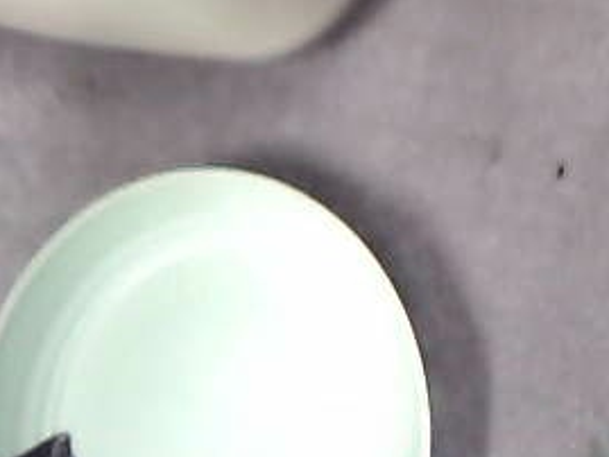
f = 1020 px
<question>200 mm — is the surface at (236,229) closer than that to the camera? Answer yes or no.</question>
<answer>No</answer>
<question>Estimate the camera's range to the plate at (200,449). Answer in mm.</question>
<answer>382</answer>
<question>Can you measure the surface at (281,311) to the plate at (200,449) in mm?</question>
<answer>61</answer>
